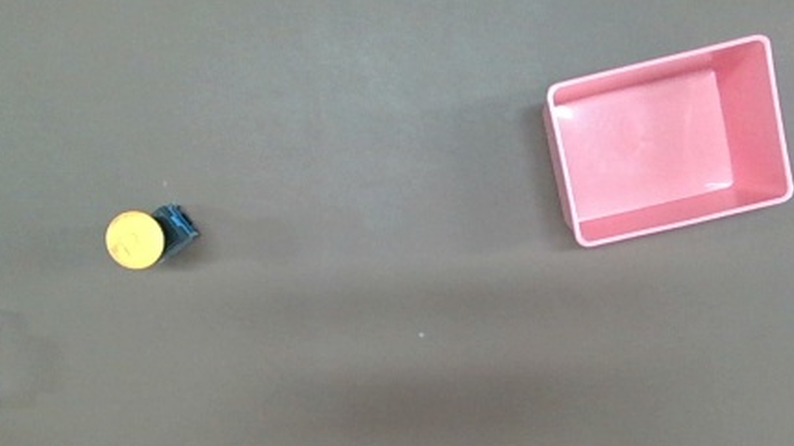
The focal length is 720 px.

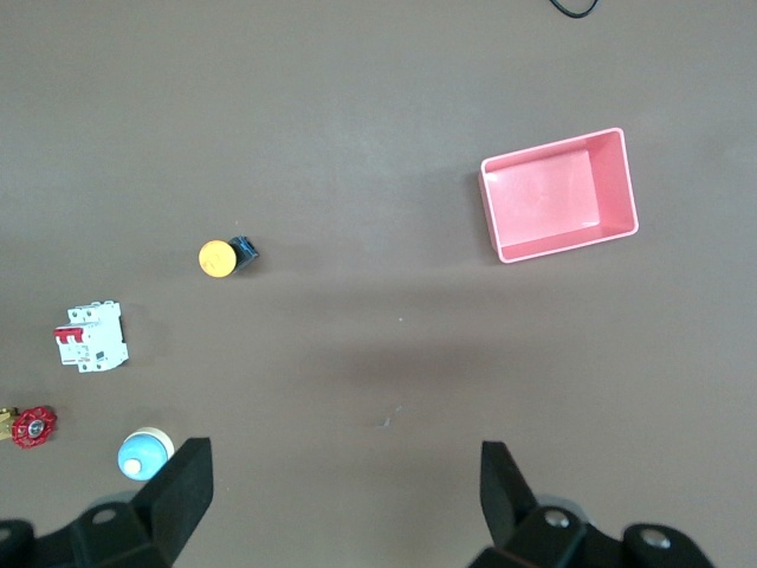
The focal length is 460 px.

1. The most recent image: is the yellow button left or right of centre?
Left.
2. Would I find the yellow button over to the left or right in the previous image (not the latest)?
Left.
